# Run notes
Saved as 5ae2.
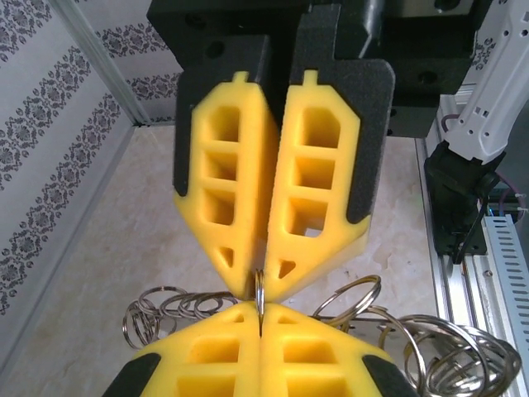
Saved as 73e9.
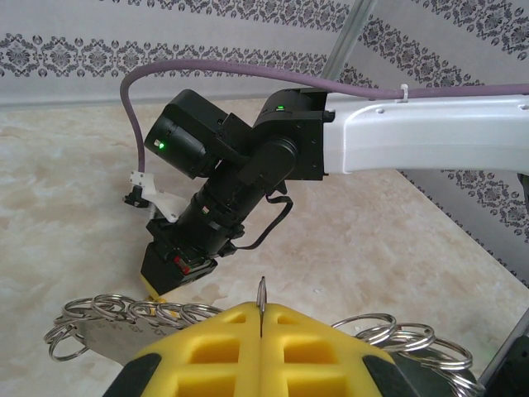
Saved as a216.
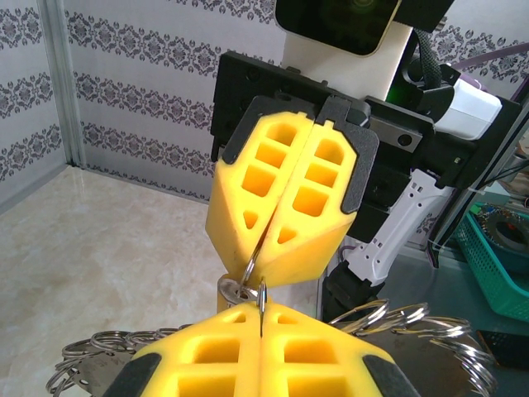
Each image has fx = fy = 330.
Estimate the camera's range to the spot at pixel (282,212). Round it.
~11cm
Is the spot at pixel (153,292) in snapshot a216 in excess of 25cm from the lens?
yes
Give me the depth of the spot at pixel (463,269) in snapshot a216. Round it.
~83cm
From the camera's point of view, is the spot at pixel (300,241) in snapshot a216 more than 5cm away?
yes
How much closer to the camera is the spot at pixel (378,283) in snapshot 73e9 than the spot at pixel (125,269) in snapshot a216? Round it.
12cm
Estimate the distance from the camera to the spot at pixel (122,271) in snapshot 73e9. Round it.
~40cm
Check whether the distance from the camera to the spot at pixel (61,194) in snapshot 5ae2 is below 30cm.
no
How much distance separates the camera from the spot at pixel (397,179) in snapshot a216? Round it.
~16cm
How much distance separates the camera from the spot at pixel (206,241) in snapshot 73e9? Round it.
~33cm
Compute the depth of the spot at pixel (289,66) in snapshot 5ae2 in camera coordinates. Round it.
~11cm
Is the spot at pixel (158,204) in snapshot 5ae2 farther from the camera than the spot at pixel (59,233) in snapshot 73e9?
yes
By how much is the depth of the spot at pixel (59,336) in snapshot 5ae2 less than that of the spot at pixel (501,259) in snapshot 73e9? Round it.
14cm
